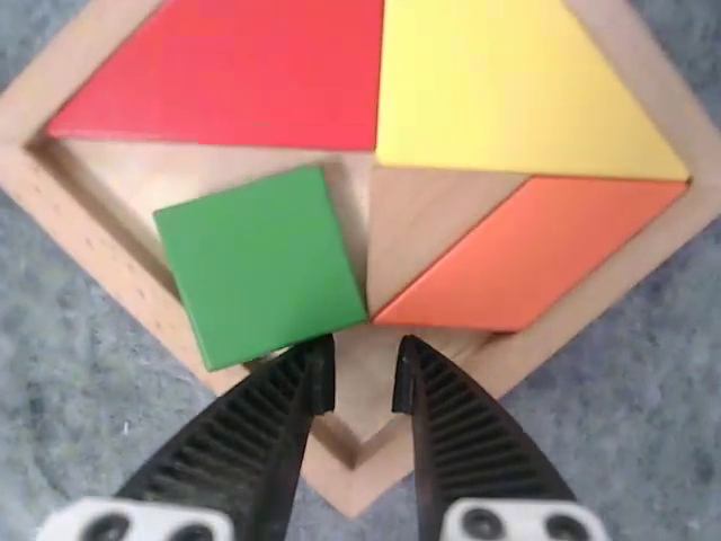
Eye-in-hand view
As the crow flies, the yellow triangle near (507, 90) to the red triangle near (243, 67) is six centimetres.
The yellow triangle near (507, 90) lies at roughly twelve centimetres from the camera.
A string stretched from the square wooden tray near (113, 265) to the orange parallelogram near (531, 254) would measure ten centimetres.
